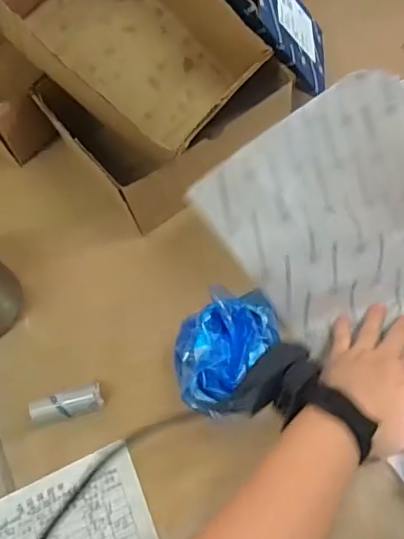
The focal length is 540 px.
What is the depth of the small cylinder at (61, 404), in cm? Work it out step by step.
Opposite edges: (29, 416), (103, 395)
Physical size ≈ 6.5 cm
Apparent size = √((103 - 29)² + (416 - 395)²) = 77 px
Distance from the camera = focal length × physical size / apparent size = 540 × 6.5 / 77 = 45.6 cm
